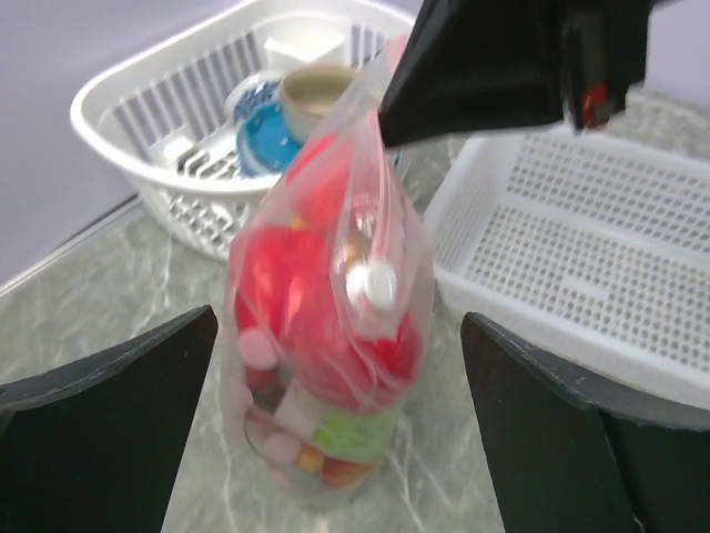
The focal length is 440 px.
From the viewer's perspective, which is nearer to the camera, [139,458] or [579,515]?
[579,515]

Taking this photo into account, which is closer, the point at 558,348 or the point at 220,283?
the point at 558,348

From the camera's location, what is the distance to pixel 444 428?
40.4 cm

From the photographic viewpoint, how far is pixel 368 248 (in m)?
0.17

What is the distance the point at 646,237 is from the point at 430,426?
0.35m

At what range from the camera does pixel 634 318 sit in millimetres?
462

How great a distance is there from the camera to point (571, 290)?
1.583 feet

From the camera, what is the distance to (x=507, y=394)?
0.352 feet

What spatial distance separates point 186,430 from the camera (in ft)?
0.42

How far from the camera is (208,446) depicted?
1.314 feet

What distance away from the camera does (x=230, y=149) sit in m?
0.63

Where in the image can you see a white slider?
(377,287)

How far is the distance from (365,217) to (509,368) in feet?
0.28

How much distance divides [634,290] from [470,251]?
182 mm

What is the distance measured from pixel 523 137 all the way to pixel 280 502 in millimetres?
469

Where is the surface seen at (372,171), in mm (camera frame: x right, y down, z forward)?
(8, -40, 177)

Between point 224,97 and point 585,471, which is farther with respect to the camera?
point 224,97

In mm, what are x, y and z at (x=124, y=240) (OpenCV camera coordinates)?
(-295, -37, 556)
